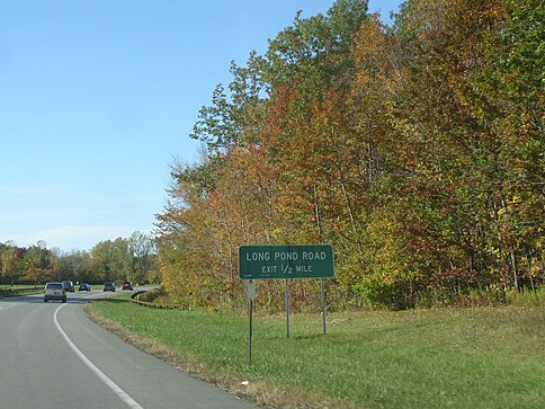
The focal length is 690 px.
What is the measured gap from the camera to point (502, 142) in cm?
2231

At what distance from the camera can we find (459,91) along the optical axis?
77.3 ft

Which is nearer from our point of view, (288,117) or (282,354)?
(282,354)

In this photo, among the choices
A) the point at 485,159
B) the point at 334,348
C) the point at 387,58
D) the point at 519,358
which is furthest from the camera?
the point at 387,58

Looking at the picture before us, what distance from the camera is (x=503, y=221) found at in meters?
22.2

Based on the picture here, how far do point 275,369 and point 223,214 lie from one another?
30.9 m

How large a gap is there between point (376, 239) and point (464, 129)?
601cm

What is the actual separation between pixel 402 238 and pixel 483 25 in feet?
27.2

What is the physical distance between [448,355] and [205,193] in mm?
36611

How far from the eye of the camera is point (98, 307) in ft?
148

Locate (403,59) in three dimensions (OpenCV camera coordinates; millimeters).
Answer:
(6065, -6713, 31519)

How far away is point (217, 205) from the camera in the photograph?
147 ft

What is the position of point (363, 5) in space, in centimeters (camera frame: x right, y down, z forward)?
(674, -1480, 5040)

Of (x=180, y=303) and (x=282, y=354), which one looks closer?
(x=282, y=354)

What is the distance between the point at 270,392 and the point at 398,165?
17679 millimetres

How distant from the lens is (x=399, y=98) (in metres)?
25.4

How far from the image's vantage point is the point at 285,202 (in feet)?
109

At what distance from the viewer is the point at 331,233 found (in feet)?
106

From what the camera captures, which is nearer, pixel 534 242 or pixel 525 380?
pixel 525 380

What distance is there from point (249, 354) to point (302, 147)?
54.3ft

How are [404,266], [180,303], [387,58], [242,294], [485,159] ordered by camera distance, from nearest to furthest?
[485,159] → [404,266] → [387,58] → [242,294] → [180,303]

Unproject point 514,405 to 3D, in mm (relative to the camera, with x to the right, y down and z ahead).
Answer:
(3371, 2786, 9853)

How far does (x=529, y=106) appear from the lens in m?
20.9
